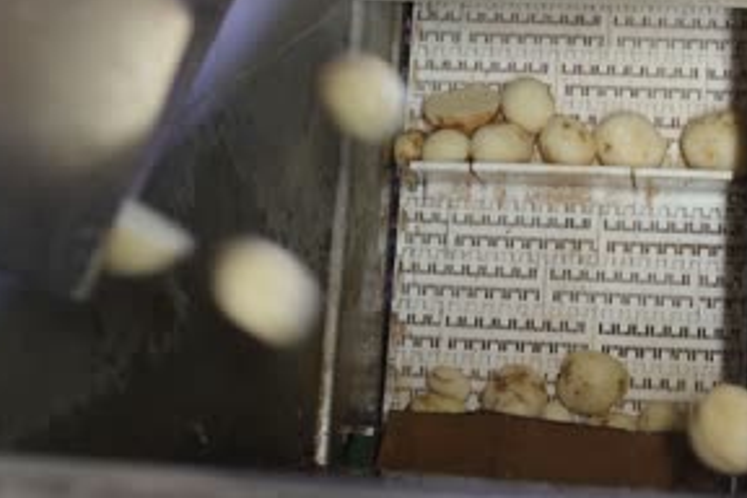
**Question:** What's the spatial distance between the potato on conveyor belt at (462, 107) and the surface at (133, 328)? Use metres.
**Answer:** It comes to 0.60m.

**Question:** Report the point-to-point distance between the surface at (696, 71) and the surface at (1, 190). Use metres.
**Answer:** It's about 0.92m.

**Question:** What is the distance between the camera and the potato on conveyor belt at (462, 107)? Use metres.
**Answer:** About 1.87m from the camera.

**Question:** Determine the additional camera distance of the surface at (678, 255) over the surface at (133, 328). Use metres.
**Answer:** Something like 0.50m.

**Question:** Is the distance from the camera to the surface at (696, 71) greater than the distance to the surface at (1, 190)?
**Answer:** yes

